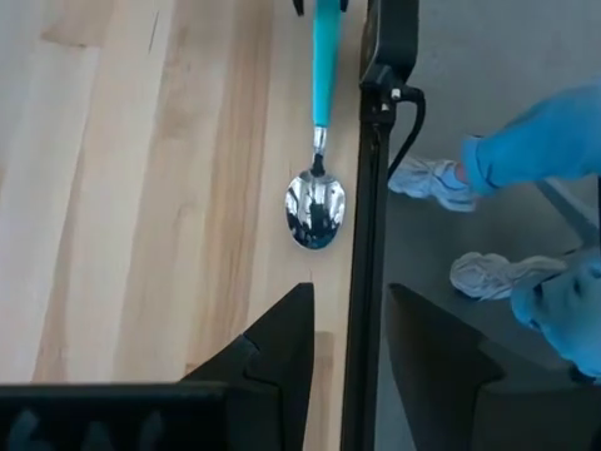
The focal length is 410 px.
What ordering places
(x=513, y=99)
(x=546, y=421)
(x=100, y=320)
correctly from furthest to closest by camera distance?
(x=513, y=99), (x=100, y=320), (x=546, y=421)

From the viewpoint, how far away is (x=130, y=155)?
0.914 ft

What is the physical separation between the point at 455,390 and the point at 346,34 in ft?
0.957

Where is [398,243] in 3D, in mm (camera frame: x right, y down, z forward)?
(249, 46, 1017)

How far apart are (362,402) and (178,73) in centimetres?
25.6

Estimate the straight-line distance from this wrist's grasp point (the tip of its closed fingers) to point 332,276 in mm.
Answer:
158

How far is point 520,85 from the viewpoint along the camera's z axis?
1.131 meters

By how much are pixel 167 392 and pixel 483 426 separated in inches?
1.76

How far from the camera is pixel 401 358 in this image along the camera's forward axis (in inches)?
3.58

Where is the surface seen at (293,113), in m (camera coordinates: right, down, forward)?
(-0.005, -0.079, 0.288)

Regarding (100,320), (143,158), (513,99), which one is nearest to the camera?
(100,320)

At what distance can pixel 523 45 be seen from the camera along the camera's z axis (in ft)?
3.809

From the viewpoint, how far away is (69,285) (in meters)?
0.261

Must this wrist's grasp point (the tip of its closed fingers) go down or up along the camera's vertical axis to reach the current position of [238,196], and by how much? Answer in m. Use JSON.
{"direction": "up", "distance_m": 0.040}

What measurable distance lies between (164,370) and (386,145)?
0.208m

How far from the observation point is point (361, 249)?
0.886ft

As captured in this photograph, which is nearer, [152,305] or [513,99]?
[152,305]

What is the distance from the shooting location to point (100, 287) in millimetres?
261

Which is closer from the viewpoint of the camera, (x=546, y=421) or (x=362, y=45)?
(x=546, y=421)

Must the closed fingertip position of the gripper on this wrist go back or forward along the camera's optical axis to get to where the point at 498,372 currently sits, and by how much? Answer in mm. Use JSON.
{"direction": "back", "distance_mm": 49}

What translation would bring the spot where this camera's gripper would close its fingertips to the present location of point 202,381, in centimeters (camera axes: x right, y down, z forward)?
(-2.8, 0.3, -4.9)

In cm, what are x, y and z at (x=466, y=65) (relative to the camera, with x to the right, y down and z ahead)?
(47.3, -45.5, 113.9)

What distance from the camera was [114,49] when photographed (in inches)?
11.55

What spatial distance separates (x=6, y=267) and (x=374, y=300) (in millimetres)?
237

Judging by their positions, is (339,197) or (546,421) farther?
(339,197)

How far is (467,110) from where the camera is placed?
3.638 ft

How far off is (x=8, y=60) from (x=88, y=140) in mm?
84
